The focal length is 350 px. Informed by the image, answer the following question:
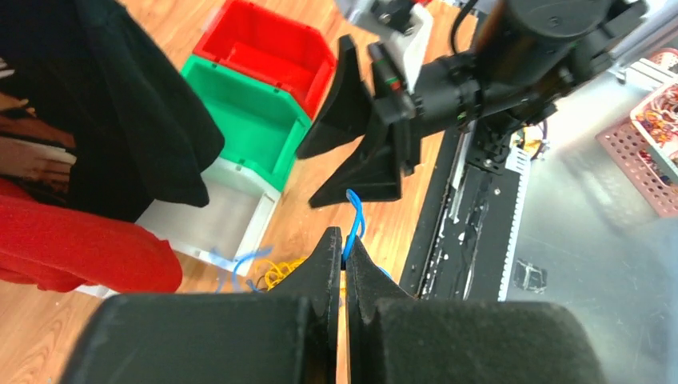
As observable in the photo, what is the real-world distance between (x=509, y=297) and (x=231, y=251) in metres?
0.419

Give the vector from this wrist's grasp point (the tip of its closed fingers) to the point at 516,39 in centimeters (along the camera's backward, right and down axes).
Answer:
(-5.4, 10.2, -11.1)

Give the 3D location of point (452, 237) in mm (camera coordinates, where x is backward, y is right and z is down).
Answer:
(-543, 169, 66)

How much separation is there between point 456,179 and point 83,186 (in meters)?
0.509

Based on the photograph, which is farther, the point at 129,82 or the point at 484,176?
the point at 484,176

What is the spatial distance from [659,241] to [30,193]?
3.141ft

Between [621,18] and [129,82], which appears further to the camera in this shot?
[621,18]

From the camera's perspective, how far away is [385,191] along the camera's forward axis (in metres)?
0.297

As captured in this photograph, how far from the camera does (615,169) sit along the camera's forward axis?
25.67 inches

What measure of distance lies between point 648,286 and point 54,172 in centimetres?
89.0

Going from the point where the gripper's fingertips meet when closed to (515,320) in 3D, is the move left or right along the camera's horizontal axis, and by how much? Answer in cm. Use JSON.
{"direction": "right", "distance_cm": 1.7}

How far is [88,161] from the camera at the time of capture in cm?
34.9

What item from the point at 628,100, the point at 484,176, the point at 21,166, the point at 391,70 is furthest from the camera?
the point at 628,100

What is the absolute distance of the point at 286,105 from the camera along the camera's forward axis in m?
0.477

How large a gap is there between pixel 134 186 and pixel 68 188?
75 mm

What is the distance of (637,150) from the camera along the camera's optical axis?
601 mm

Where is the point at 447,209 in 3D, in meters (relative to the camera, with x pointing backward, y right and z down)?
(-0.556, 0.165, 0.022)

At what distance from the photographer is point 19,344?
391 mm

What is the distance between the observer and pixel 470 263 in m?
0.533

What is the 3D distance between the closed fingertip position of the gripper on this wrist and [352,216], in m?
0.369

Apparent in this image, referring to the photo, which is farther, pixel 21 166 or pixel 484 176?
pixel 484 176

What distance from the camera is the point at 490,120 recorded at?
58.8 centimetres

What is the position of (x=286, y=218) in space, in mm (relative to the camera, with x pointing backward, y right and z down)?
(-497, -84, 33)

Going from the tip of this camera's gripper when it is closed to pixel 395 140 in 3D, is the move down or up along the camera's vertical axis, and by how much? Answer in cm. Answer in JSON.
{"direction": "up", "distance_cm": 5.6}

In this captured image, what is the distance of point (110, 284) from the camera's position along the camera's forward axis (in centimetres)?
24.1

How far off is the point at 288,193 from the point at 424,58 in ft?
1.200

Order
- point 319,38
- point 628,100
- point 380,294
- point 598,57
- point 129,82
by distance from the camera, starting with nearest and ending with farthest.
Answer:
point 380,294 < point 129,82 < point 598,57 < point 319,38 < point 628,100
